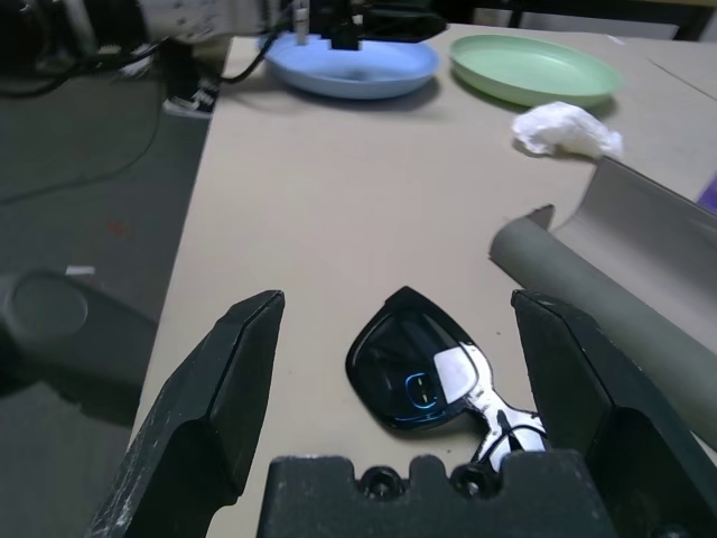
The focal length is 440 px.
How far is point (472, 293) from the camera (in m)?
0.253
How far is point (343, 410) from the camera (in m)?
0.191
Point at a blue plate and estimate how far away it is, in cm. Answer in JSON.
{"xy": [384, 70], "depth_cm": 47.9}
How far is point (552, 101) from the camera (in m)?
0.426
